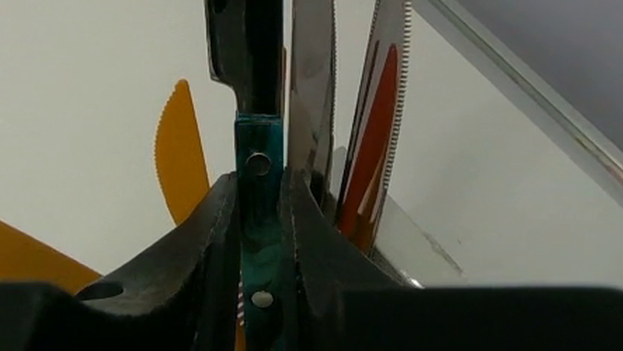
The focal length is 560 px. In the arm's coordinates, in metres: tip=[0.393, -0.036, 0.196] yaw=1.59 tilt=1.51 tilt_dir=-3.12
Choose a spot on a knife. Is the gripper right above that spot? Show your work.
Knife: pixel (371, 148)
Where the gripper would land: (262, 187)
Error right in the image ≈ 0.029 m
Error up in the image ≈ 0.007 m
Image right, in the arm's axes = (cos(yaw), sin(yaw)) = (cos(1.59), sin(1.59)) = (-0.019, 1.000)
Image up, in the arm's axes = (-sin(yaw), cos(yaw)) = (-1.000, -0.019)
Move = error right × image right + error up × image up = 0.029 × (-0.019, 1.000) + 0.007 × (-1.000, -0.019) = (-0.008, 0.029) m
Target = tip + move = (0.393, -0.036) + (-0.008, 0.029) = (0.385, -0.007) m
Length of the move = √((-0.008)² + 0.029²) = 0.030 m
Lined up (within 0.02 m)? 0.030 ≥ 0.02, so no
